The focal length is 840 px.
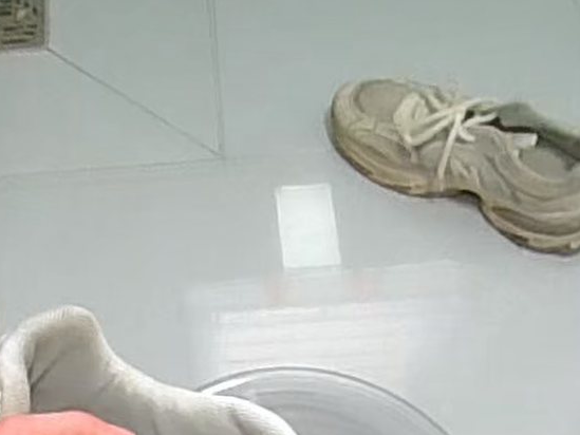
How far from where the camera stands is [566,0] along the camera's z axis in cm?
107.5

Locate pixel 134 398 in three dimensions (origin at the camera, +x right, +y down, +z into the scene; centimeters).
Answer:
(-5.6, 6.5, 29.9)

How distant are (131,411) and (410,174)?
0.642m

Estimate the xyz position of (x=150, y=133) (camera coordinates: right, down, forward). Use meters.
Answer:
(-0.158, -0.094, 0.944)

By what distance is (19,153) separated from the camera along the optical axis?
90.9 cm

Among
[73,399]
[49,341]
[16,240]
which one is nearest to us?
[49,341]

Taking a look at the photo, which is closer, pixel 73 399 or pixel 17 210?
pixel 73 399

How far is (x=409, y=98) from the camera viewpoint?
36.05 inches

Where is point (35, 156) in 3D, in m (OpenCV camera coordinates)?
(-0.280, -0.067, 0.910)

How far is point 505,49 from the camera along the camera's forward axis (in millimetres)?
1114

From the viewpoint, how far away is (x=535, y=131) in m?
0.883

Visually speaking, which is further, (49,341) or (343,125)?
(343,125)

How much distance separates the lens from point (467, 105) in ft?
2.858

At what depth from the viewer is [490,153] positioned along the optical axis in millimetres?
838

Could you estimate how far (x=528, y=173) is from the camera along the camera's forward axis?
83.6 cm

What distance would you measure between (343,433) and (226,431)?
20.54 inches

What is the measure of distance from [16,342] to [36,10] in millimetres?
918

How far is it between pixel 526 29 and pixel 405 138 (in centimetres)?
32.4

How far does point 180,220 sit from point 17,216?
0.173 metres

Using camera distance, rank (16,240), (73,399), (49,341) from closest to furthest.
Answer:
(49,341) → (73,399) → (16,240)

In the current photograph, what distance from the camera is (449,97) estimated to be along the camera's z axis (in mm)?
893

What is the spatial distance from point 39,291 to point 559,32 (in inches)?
27.48
